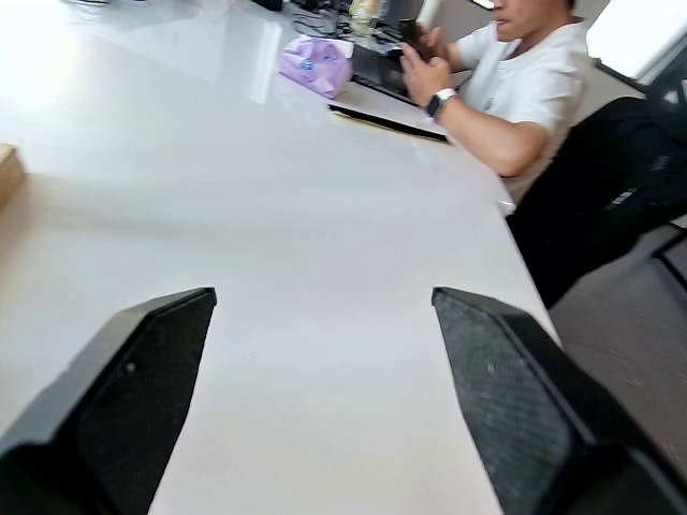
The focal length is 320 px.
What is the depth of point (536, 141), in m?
0.611
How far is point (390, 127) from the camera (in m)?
0.565
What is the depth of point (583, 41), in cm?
65.5
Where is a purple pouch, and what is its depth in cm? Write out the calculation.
Location: (313, 61)
Endpoints: (305, 86), (330, 40)
Span in the image = √((330 - 305)² + (86 - 40)²) = 52 px
Real span ≈ 9.0 cm
Depth = focal length × real span / span in the image = 320 × 9.0 / 52 = 55.4 cm
